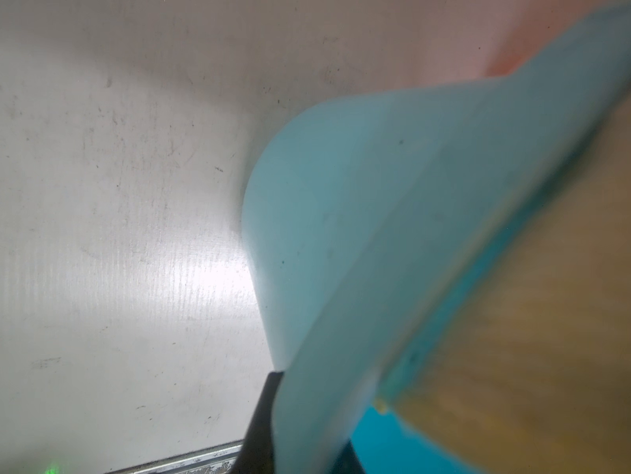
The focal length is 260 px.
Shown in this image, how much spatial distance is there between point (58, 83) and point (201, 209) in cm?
10.5

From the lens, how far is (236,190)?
20.8cm

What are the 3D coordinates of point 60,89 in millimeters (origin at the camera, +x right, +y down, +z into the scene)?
(-149, -81, 143)

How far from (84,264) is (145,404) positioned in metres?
0.139

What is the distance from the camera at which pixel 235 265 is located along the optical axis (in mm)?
228

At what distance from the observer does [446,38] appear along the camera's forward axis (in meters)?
0.249

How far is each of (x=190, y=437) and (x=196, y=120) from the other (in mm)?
293

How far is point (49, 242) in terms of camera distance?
163 mm

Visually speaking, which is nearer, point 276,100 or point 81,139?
point 81,139

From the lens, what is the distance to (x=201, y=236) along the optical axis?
20.7 centimetres

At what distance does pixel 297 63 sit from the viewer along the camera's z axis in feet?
0.647

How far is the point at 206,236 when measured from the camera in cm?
20.9

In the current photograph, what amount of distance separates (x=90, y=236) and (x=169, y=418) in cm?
18.4

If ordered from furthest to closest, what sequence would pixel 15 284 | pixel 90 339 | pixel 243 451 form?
pixel 90 339
pixel 15 284
pixel 243 451

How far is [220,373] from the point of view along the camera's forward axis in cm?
26.0

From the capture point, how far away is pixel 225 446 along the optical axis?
296 mm

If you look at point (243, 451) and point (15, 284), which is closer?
point (243, 451)

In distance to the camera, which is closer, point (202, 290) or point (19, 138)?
point (19, 138)

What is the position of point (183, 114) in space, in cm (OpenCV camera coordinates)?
(-9.1, -7.9, 17.5)

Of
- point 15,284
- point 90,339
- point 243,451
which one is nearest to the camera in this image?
point 243,451

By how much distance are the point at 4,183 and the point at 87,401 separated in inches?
6.76

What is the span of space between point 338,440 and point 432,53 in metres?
0.291

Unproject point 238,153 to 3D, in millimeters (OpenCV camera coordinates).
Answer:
(-60, -61, 200)
